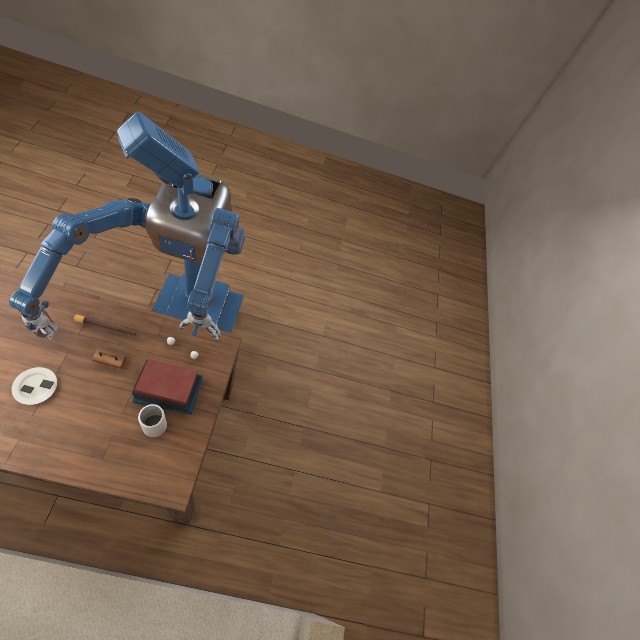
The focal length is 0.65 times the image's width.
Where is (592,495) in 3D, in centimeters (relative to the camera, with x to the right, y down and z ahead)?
(135.0, 87.0, 210.6)

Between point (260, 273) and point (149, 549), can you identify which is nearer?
point (149, 549)

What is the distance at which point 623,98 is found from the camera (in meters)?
2.713

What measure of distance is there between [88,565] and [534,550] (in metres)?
2.393

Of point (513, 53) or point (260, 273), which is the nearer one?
point (260, 273)

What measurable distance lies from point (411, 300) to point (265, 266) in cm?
122.7

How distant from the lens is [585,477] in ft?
7.145

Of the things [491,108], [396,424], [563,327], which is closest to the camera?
[563,327]

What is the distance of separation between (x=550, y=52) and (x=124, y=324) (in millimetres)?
3859

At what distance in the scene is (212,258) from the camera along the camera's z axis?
1535 millimetres

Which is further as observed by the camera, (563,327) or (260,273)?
(260,273)

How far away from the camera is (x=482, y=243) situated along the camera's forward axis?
4067mm

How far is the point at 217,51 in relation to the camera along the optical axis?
3.953m

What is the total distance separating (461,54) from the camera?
3605 mm

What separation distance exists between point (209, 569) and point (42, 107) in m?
3.844

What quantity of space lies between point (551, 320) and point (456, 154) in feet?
7.682

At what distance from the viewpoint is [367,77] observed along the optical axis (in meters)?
3.904

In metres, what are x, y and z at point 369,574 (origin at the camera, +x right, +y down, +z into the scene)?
(0.286, 1.469, 2.454)

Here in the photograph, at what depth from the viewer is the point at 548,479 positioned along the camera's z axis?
242.5 cm

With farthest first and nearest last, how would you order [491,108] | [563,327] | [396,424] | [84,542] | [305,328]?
[491,108] → [305,328] → [396,424] → [563,327] → [84,542]

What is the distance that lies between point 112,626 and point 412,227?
3506 millimetres

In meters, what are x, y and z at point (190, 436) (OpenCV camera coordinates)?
(-0.572, 0.515, 1.878)

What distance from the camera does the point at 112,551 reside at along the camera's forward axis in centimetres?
222.5
